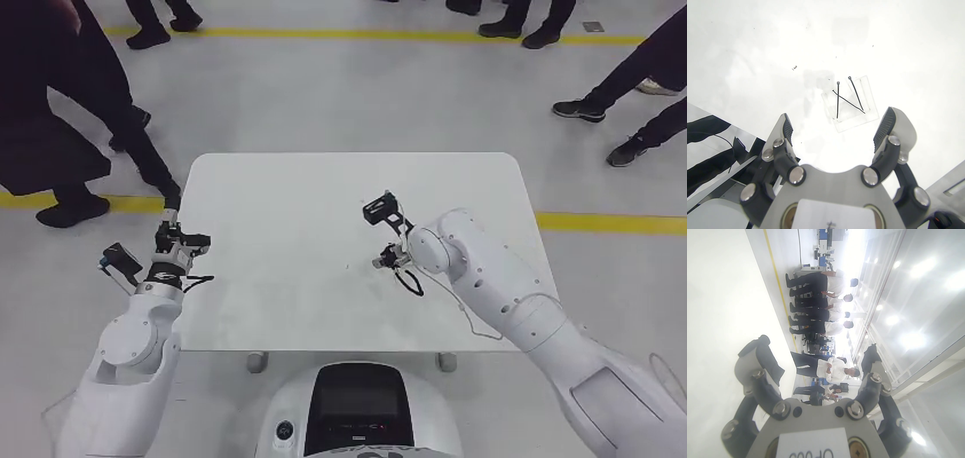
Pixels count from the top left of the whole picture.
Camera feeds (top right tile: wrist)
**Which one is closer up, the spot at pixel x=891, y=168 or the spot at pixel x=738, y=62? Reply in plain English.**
The spot at pixel x=891, y=168 is the nearer one.

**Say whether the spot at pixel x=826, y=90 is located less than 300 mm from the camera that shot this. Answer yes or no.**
Yes

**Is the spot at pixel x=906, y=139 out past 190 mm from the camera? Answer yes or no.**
No

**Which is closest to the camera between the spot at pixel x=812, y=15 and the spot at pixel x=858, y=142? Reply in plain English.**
The spot at pixel x=812, y=15 is nearer.

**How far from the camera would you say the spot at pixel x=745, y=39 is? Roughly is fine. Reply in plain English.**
Estimated at 193 mm.

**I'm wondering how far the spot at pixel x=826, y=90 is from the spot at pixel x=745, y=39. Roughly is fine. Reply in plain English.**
About 188 mm, straight-line.

